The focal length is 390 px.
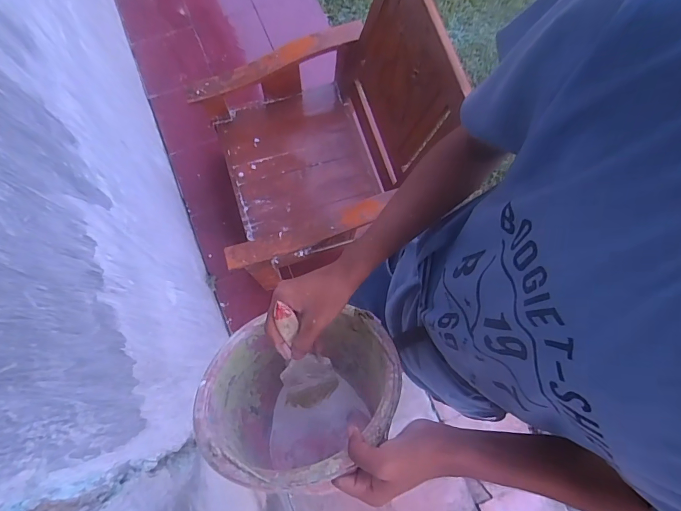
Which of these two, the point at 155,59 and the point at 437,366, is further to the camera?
the point at 155,59

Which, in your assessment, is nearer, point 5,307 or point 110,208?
point 5,307

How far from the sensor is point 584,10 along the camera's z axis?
0.730 feet

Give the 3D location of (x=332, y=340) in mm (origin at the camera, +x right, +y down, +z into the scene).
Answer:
(-12, 129, 598)

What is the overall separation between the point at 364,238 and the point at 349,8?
2.299 metres

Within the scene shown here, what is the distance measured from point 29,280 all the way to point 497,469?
648 mm

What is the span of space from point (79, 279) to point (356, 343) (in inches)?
19.57

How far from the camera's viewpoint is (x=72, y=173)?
2.630 feet

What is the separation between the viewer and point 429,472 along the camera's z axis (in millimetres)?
383

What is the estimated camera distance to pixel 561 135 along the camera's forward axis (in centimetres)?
25.1

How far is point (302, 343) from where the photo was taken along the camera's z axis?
47.1 cm

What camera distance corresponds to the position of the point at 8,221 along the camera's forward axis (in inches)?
22.48

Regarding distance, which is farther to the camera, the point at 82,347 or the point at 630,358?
the point at 82,347

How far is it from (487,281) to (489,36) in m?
2.335

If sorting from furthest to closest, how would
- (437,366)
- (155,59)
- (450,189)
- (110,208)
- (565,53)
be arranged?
(155,59) > (110,208) > (437,366) > (450,189) > (565,53)

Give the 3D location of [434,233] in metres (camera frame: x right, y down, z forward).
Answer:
(0.120, -0.027, 0.502)

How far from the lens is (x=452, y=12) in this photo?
223.3 centimetres

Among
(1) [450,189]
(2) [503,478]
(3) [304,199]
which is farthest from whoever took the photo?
(3) [304,199]

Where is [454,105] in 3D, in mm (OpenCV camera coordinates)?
(249, -328, 864)

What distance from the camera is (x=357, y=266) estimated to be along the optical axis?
0.469m

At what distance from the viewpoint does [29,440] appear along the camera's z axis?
455 millimetres

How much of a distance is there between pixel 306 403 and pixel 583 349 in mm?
394

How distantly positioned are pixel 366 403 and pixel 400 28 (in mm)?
943
